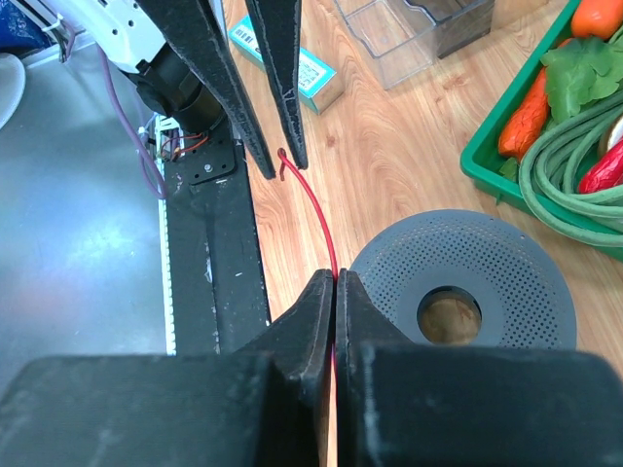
Q1. Give the range difference of point (309, 84) relative to point (477, 208).
A1. 7.7 cm

Q2. Give the range difference of point (12, 206) relative to point (415, 73).
A2. 13.7 cm

Q3. Give the range difference of point (165, 175) relative to point (512, 271).
A3. 23.6 cm

Q4. What's the distance to point (514, 191) from the camera position?
A4. 37.8 cm

Q5. What is the Euclidean distance between point (512, 271) and point (12, 206)?
A5. 71.0 cm

